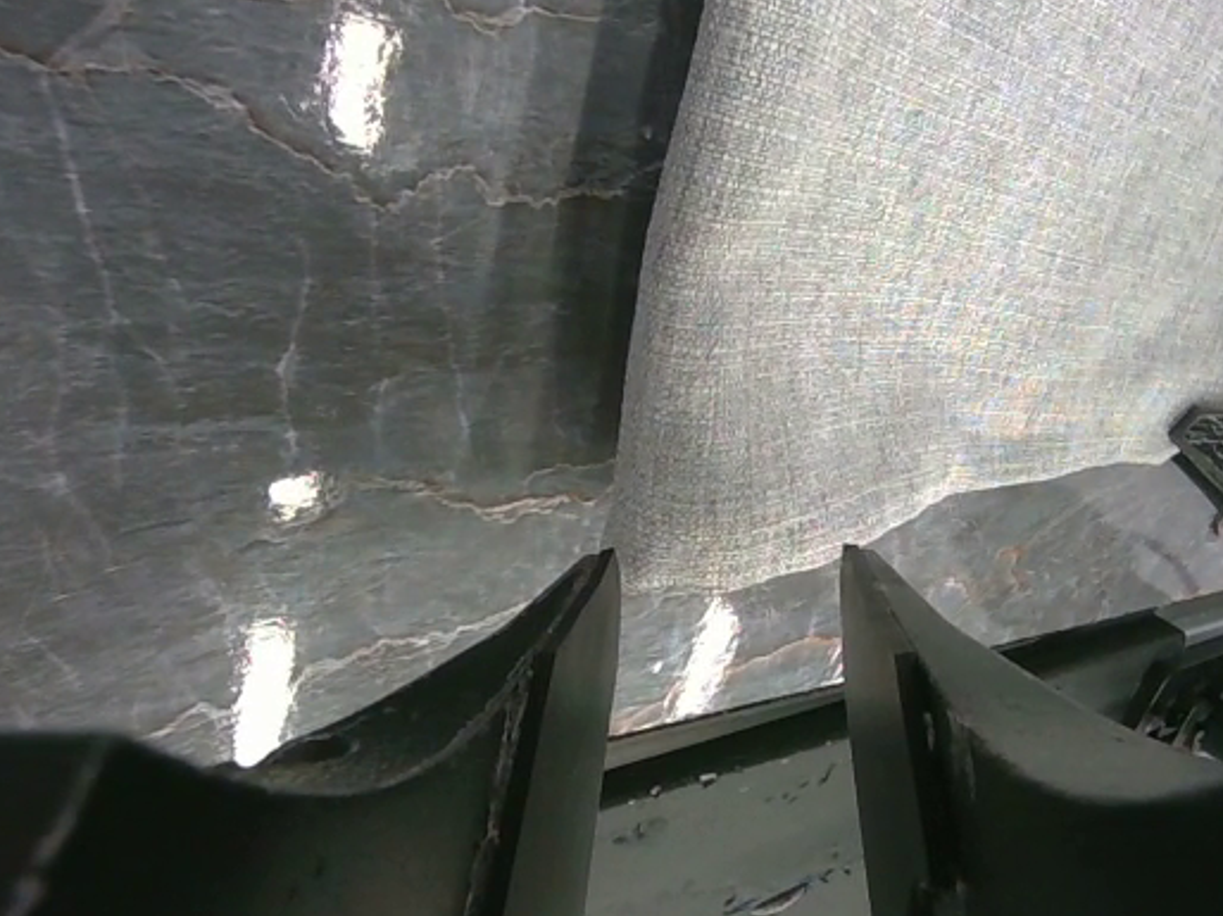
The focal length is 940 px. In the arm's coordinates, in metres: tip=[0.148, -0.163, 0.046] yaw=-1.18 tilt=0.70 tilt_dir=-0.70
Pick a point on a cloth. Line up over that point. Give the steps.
Cloth: pixel (1012, 134)
Spot straight below the gripper: (639, 499)
Gap right in the image: about 0.102 m
Gap up in the image: about 0.047 m
Image right, in the arm's axes = (cos(yaw), sin(yaw)) = (cos(-1.18), sin(-1.18)) = (0.381, -0.925)
Image up, in the arm's axes = (-sin(yaw), cos(yaw)) = (0.925, 0.381)
Move = gap right * image right + gap up * image up = 0.102 * (0.381, -0.925) + 0.047 * (0.925, 0.381) = (0.082, -0.076) m
Goal = tip + move = (0.148, -0.163) + (0.082, -0.076) = (0.230, -0.239) m
Length of the move = sqrt(0.082^2 + (-0.076)^2) = 0.112 m
Lined up before moving (within 0.02 m)? 0.112 >= 0.02, so no
